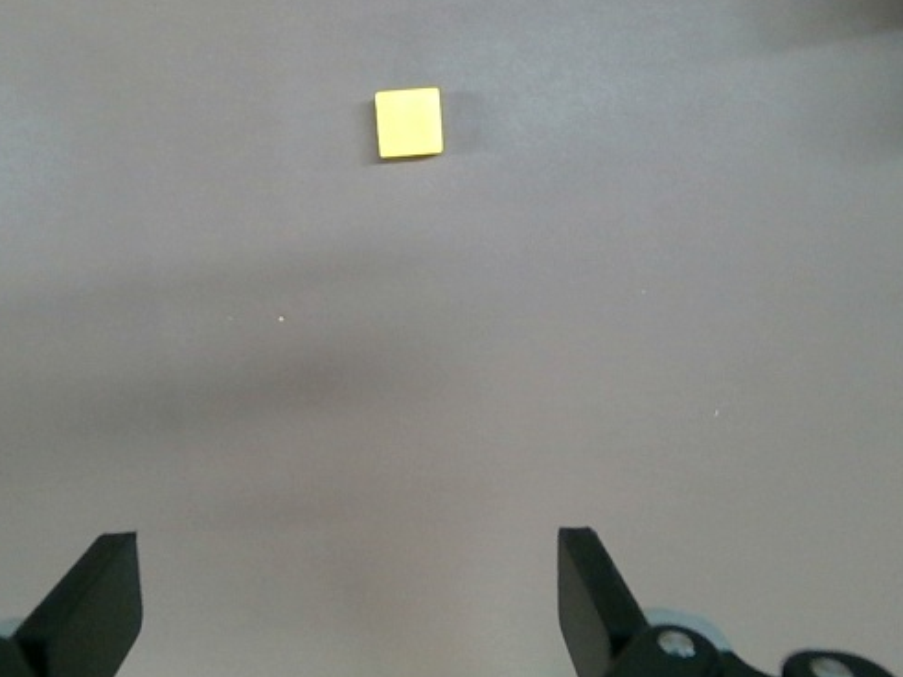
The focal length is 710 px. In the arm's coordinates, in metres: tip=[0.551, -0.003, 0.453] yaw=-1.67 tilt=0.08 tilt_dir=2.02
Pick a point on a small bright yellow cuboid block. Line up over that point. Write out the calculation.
Small bright yellow cuboid block: pixel (411, 133)
Going straight down, the gripper lands at: (412, 271)
Offset right in the picture: about 0.001 m
Offset up in the picture: about 0.115 m
Picture right, in the arm's axes = (cos(yaw), sin(yaw)) = (cos(-1.67), sin(-1.67)) = (-0.099, -0.995)
Picture up, in the arm's axes = (-sin(yaw), cos(yaw)) = (0.995, -0.099)
Move = offset right * picture right + offset up * picture up = 0.001 * (-0.099, -0.995) + 0.115 * (0.995, -0.099) = (0.114, -0.012) m
Goal = tip + move = (0.551, -0.003) + (0.114, -0.012) = (0.665, -0.015) m
Length of the move = sqrt(0.114^2 + (-0.012)^2) = 0.115 m
Lined up to begin with (within 0.02 m)? 0.115 >= 0.02, so no
